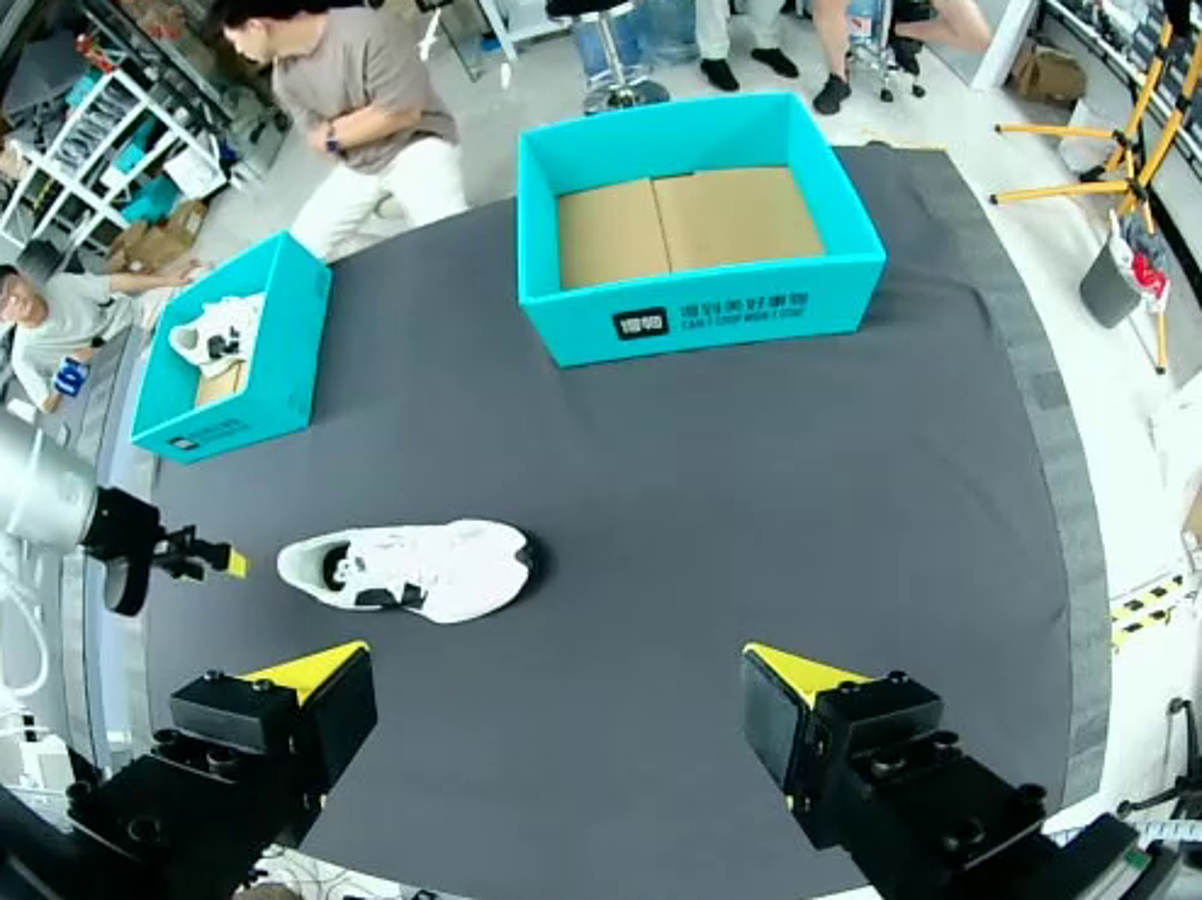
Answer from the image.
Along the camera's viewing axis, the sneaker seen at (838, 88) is 1423 mm out.
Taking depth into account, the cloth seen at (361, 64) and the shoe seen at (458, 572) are 1177 mm apart.
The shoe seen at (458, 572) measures 90 mm across.
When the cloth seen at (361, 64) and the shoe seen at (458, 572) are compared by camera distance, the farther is the cloth.
